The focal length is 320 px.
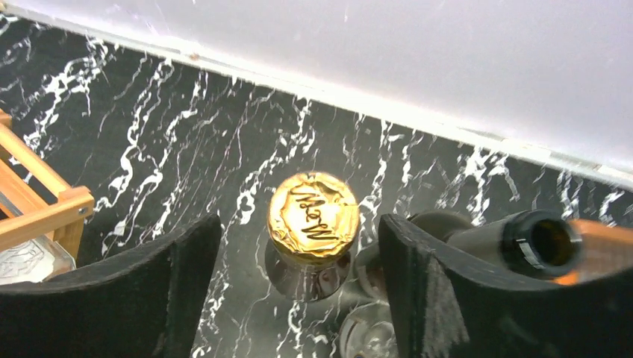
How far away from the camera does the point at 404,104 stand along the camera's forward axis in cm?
46.2

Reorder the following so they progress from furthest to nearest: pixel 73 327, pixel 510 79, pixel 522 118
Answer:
pixel 522 118, pixel 510 79, pixel 73 327

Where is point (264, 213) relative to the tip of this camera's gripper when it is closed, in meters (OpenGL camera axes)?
(-0.060, -0.023, -0.270)

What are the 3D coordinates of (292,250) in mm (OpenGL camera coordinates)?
(-7, -20, -94)

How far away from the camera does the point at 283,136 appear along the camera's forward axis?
45.3 cm

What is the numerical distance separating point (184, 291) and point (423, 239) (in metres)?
0.081

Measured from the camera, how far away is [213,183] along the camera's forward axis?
43.0 cm

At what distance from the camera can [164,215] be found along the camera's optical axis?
415 mm

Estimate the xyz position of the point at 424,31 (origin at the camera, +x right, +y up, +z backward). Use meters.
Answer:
(0.115, 0.162, -0.345)

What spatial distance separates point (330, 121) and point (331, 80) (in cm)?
5.8

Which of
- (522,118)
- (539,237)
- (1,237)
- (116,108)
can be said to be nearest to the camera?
(539,237)

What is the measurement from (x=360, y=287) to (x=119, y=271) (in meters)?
0.351

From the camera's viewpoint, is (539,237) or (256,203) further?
(256,203)

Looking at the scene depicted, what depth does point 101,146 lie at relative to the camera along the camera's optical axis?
43.8 cm

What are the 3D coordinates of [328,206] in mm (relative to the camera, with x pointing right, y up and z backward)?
(3, -7, -96)

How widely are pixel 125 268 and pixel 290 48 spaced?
1.320 ft

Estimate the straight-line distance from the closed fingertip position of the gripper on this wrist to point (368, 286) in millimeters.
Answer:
209

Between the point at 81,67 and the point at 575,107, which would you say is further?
the point at 81,67

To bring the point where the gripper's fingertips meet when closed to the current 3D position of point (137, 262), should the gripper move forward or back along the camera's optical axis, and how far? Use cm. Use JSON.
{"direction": "back", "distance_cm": 6.3}

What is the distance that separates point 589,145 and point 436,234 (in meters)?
0.375

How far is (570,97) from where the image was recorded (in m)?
0.369

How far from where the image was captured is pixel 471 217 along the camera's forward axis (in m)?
0.430

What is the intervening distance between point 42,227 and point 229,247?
202 mm

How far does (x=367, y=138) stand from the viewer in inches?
18.01

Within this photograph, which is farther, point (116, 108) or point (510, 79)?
point (116, 108)

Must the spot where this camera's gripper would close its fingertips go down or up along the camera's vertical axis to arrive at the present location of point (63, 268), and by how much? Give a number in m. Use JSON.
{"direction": "down", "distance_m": 0.052}

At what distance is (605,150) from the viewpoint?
0.432 meters
